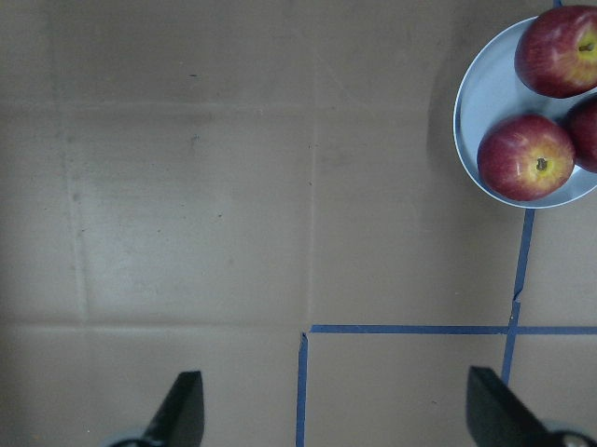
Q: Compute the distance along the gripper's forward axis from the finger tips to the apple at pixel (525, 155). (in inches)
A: 9.0 inches
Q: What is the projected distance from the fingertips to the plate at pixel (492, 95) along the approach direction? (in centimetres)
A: 28.2 centimetres
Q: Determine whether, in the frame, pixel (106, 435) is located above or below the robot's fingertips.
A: below
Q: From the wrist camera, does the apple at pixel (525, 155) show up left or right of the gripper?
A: right
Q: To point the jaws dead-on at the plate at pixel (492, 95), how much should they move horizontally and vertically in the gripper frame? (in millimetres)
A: right 173 millimetres, then up 157 millimetres
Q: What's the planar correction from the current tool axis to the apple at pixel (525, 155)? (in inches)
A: right 7.2 inches, then up 3.7 inches
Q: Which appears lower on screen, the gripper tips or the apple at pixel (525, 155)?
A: the gripper tips
